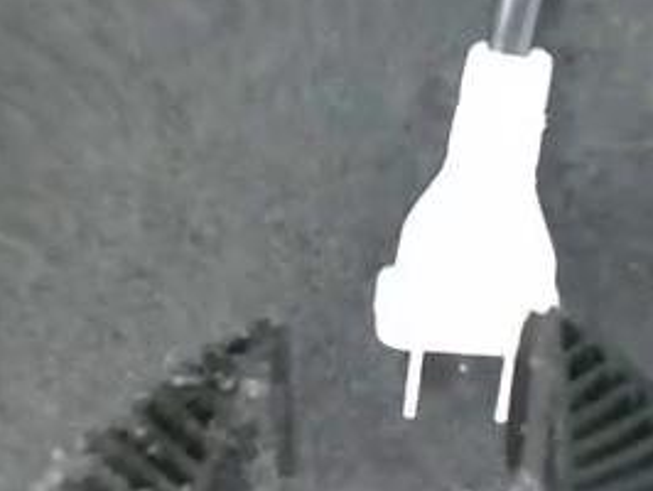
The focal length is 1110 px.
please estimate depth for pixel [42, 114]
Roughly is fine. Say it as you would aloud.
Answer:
Six inches
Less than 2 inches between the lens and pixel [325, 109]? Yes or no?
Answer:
No
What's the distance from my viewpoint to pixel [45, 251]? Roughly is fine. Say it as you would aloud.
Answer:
Six inches
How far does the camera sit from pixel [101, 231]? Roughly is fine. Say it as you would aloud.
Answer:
Six inches
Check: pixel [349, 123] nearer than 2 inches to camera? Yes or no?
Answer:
No
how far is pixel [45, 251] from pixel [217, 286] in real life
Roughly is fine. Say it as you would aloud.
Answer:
One inch
